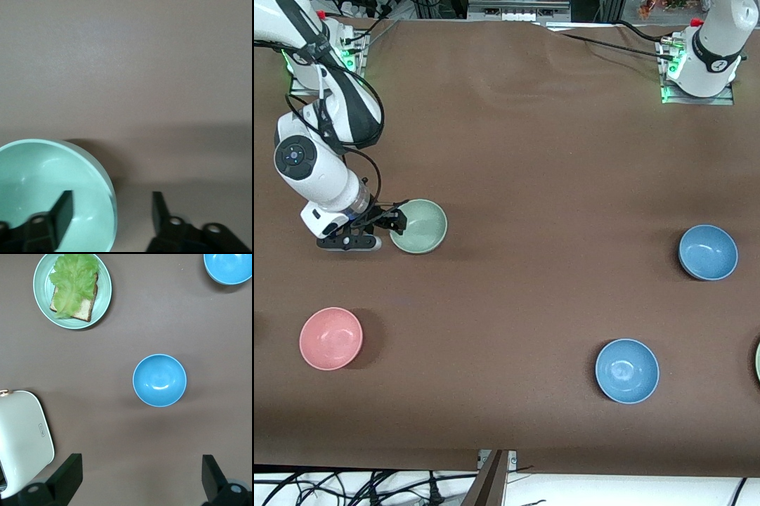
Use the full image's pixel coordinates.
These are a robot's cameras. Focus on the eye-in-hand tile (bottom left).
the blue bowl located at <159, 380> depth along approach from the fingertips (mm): 388
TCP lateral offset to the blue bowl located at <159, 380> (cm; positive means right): +2.0
